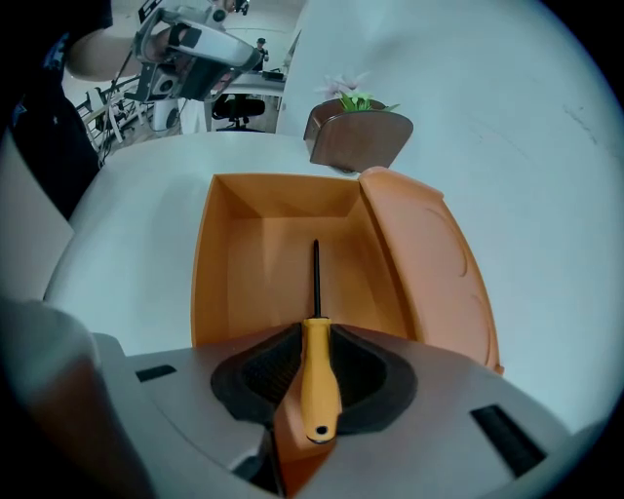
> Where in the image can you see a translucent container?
I can't see the translucent container here.
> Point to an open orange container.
(x=293, y=268)
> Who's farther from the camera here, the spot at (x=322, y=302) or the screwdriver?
Measured from the camera, the farther of the spot at (x=322, y=302) and the screwdriver is the spot at (x=322, y=302).
